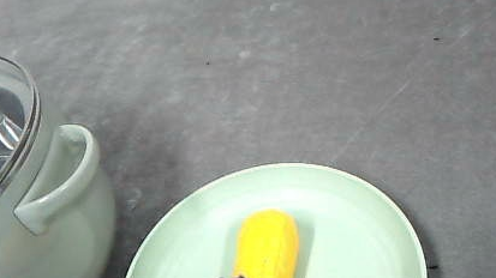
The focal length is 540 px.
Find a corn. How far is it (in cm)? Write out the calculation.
Position in the image: (268, 237)
Endpoints: (237, 257), (294, 266)
Size in pixels = sqrt((294 - 237)^2 + (266 - 257)^2) = 58 px
Actual size ≈ 3.8 cm
Distance from the camera = focal length * actual size / size in pixels = 540 * 3.8 / 58 = 35.4 cm
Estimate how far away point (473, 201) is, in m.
0.372
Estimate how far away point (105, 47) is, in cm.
65.9
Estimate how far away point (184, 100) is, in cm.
54.4
